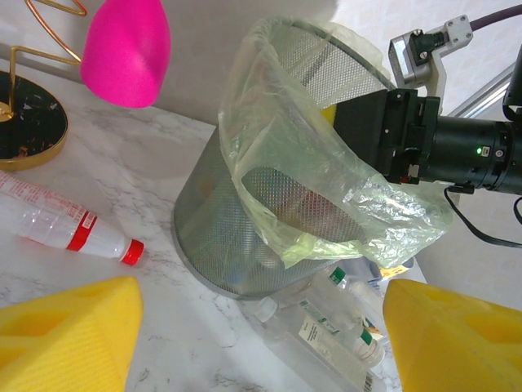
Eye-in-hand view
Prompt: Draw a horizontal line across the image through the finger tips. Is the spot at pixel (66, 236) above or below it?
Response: In the image, the spot at pixel (66, 236) is above the finger tips.

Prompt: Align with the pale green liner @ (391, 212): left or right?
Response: Hmm, right.

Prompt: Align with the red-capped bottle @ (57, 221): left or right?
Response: Hmm, left.

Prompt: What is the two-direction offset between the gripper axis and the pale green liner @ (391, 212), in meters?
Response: It's 0.09 m right and 0.05 m down in the gripper's frame.

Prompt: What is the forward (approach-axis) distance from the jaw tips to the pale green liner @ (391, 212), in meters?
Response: Around 0.13 m forward.

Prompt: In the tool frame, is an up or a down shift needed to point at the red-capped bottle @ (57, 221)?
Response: Go down.

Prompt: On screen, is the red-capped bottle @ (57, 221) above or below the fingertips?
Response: The red-capped bottle @ (57, 221) appears above the fingertips in the photo.

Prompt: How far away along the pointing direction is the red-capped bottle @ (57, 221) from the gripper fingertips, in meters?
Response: The red-capped bottle @ (57, 221): 0.20 m.

